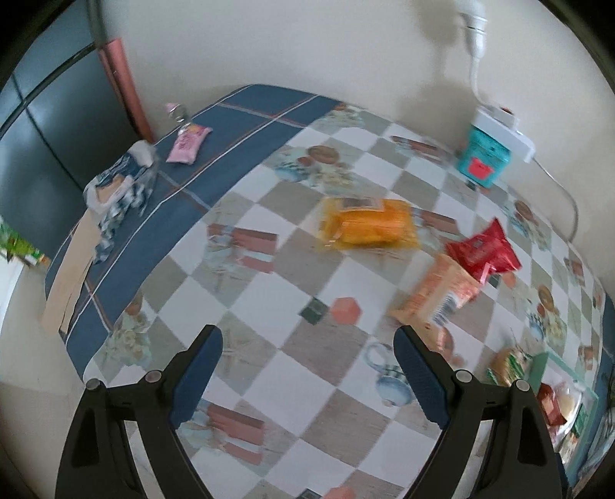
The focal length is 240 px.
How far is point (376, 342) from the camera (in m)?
0.215
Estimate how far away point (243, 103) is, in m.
0.427
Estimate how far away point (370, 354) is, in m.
0.210
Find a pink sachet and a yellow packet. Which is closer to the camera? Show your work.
Pink sachet: pixel (184, 151), depth ≈ 31.5 cm
Yellow packet: pixel (366, 222), depth ≈ 22.8 cm
Comparison: 22.8 < 31.5
Closer: yellow packet
